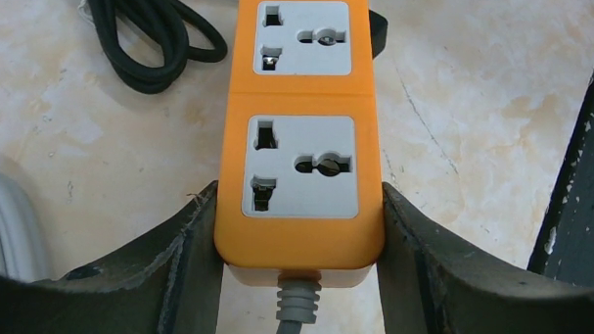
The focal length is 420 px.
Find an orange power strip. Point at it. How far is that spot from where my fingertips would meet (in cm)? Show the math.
Where the fingertips would meet: at (301, 193), depth ≈ 14.9 cm
Orange power strip: at (298, 99), depth ≈ 13.8 cm
Forward = object depth − fingertip depth = 13.8 − 14.9 = -1.1 cm
Right of the fingertips ≈ -0.1 cm
Down from the fingertips ≈ -3.2 cm
Distance = √(forward² + right² + down²) = √((-1.1)² + (-0.1)² + (-3.2)²) = 3.4 cm
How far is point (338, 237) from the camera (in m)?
0.12
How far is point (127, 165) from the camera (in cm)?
21.4
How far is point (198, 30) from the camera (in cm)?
25.1
